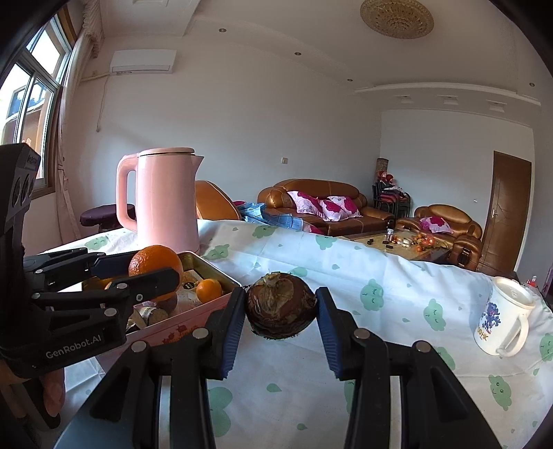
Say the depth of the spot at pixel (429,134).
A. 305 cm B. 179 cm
A
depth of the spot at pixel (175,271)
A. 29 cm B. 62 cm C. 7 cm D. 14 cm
D
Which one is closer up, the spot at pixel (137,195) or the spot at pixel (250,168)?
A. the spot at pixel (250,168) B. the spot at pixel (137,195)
B
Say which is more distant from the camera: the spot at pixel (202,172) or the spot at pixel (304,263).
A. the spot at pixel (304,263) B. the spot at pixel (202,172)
B
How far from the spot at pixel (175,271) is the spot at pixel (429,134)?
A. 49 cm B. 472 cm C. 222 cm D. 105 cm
B
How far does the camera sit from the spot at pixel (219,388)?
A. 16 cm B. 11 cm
A
